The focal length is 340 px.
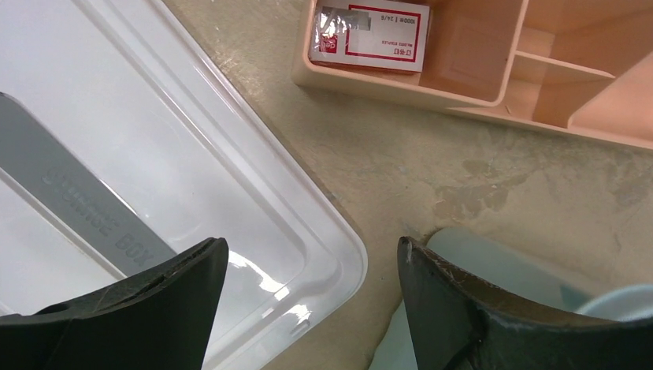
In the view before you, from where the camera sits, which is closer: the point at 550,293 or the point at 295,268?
the point at 550,293

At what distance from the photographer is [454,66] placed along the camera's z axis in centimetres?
17.4

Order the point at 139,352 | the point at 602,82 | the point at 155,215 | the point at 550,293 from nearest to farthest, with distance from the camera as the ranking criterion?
the point at 139,352, the point at 550,293, the point at 602,82, the point at 155,215

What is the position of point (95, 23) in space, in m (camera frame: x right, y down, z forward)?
(-0.122, -0.085, 0.178)

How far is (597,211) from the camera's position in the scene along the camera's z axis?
263 mm

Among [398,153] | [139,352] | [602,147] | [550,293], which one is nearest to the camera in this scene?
[139,352]

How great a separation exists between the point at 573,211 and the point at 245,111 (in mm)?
256

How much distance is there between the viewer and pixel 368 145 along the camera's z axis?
0.225 meters

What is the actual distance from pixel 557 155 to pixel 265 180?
0.213m

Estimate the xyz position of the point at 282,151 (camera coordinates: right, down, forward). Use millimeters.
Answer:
(-28, -22, 218)

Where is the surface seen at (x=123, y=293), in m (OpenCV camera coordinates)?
(-0.051, 0.027, 0.084)

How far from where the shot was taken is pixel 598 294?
0.363ft

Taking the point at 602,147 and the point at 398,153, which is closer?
the point at 398,153

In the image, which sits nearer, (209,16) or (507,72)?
(507,72)

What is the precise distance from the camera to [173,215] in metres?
0.213

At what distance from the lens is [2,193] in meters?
0.188

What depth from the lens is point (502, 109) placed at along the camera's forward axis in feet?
0.718

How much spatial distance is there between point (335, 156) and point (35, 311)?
20.8cm

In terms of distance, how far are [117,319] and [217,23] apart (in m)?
0.176

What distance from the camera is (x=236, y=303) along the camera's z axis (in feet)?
0.769

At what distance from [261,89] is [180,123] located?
0.052m

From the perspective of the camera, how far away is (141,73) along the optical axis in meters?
0.188

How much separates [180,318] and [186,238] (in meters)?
0.125
